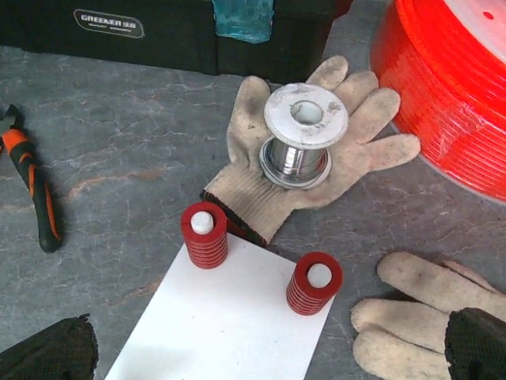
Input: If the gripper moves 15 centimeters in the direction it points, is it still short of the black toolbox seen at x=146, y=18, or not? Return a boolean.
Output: True
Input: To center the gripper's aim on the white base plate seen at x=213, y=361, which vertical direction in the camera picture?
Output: Down.
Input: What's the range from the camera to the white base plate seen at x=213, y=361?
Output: Around 25.5 centimeters.
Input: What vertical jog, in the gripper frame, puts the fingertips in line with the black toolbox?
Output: Up by 7.0 centimeters.
